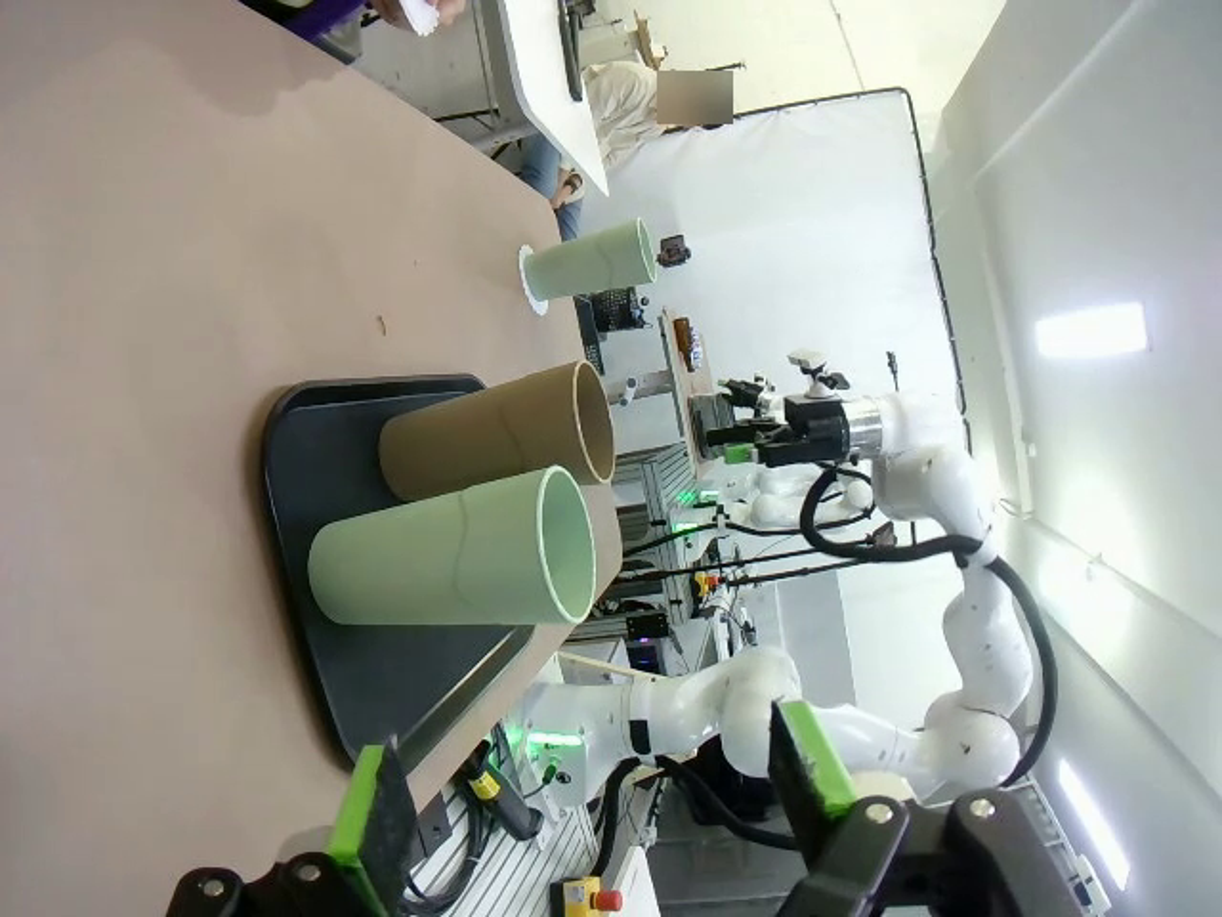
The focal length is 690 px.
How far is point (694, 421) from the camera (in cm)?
220.1
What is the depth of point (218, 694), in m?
0.30
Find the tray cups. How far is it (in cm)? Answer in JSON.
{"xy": [461, 554], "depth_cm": 34.7}
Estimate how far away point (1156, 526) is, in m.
2.31
